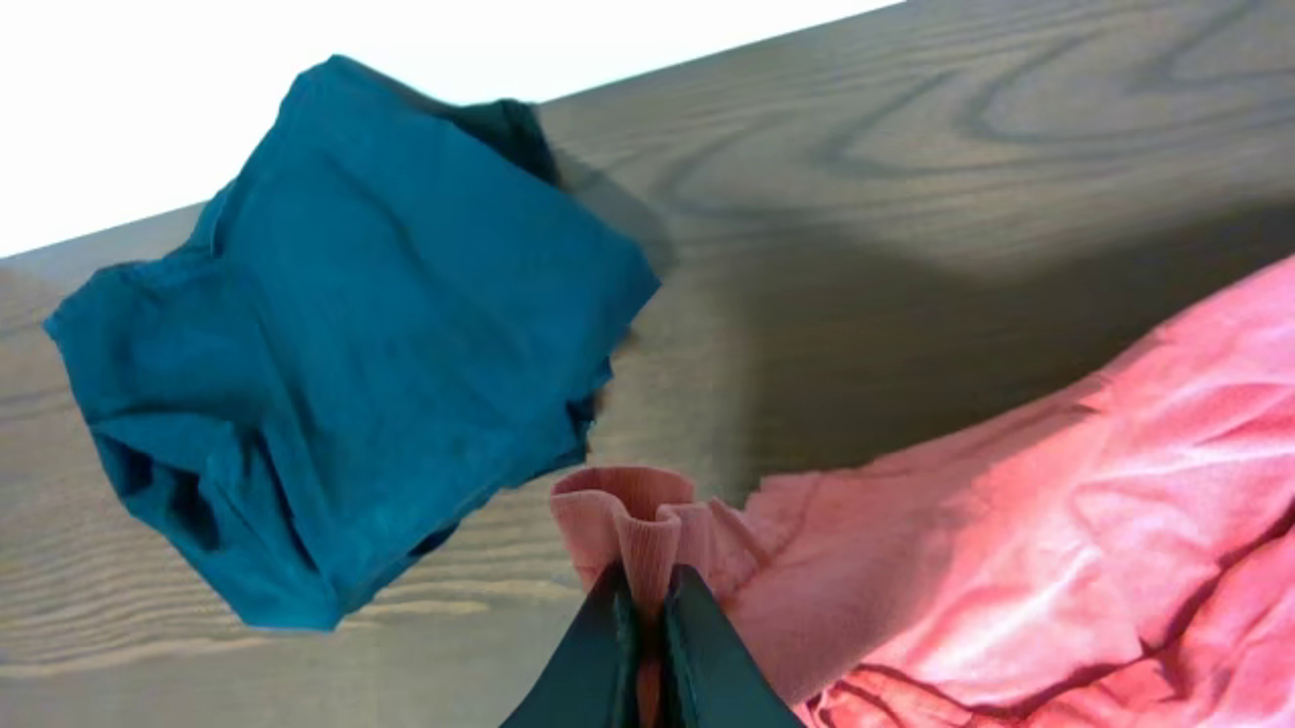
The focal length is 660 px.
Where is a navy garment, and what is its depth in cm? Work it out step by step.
Location: (338, 371)
Opposite edges: (163, 533), (551, 161)
Span in pixels = √((551 − 163)² + (533 − 161)²) = 538 px
Physical span ≈ 31.9 cm
Depth = focal length × physical span ÷ span in pixels = 660 × 31.9 ÷ 538 = 39.1 cm
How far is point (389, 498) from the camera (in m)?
0.315
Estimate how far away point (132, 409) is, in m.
0.363
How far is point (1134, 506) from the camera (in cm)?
32.7
